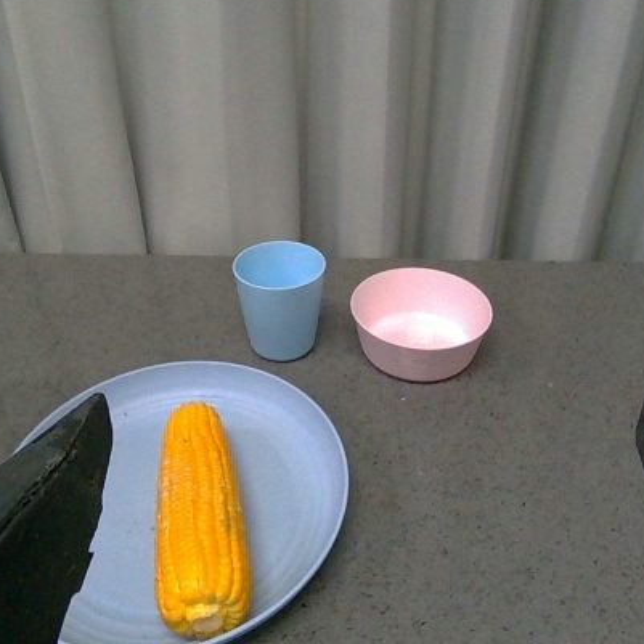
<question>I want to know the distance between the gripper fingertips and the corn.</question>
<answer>about 27.6cm</answer>
